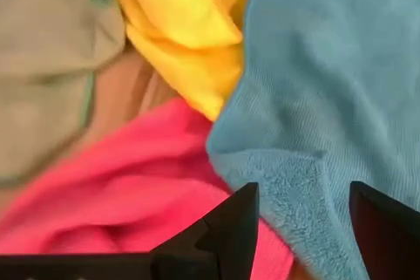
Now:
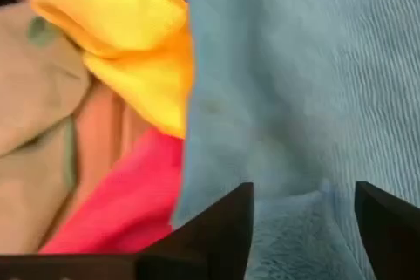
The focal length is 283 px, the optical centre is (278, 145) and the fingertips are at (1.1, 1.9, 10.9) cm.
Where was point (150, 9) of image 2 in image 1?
[209, 24]
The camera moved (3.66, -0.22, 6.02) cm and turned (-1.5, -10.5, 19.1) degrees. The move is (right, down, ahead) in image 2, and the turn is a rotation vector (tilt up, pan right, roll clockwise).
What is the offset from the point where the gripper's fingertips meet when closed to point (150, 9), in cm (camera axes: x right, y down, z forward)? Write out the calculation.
In image 1: (209, 24)
Lens distortion: small
With the camera's turn undone = (209, 24) rotated by (1.5, 10.5, -19.1) degrees = (225, 40)
Parallax in x = 225 - 150 = 75 px
Pixels from centre = 225 - 278 = -53 px
Depth = (focal length * move right - pixels from centre * move ahead) / parallax = (283 * 3.66 - (-53) * 6.02) / 75 = (1035.78 - (-319.06)) / 75 = 1354.84 / 75 = 18.1 cm
Right of the camera ≈ -8.3 cm
Down from the camera ≈ -8.8 cm
Offset = (right, down, depth) - fingertips = (-8.3, -8.8, 18.1) - (1.1, 1.9, 10.9) = (-9.4, -10.7, 7.2) cm
Between the fingers? no
